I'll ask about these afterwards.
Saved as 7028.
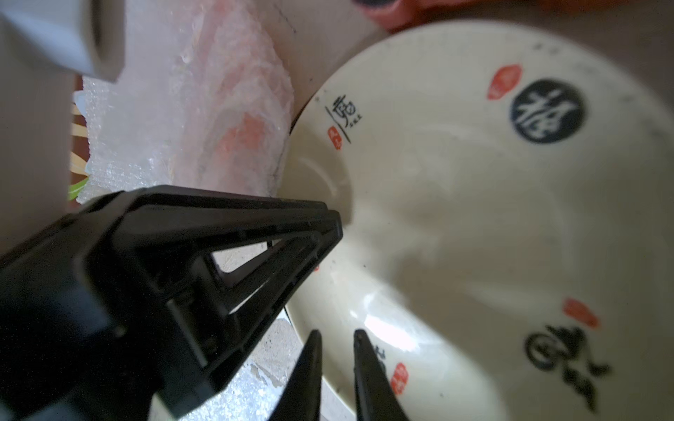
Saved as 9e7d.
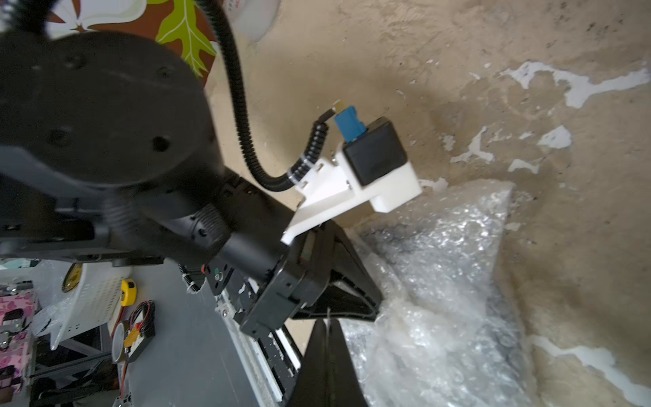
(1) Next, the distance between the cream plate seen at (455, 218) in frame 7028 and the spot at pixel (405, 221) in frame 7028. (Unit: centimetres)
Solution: 2.0
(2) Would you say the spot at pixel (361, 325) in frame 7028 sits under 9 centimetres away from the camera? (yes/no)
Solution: no
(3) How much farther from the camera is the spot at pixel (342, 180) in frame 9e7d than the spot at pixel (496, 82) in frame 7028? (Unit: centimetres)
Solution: 7.4
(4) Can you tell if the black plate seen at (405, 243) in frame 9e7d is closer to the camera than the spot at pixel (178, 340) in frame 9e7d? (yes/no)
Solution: yes
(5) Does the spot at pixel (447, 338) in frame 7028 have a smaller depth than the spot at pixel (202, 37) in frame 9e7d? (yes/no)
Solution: yes
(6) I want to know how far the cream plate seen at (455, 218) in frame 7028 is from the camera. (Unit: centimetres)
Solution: 9.4
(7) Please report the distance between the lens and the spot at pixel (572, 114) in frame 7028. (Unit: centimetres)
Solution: 6.3
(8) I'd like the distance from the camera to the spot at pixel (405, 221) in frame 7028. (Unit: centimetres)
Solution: 10.7
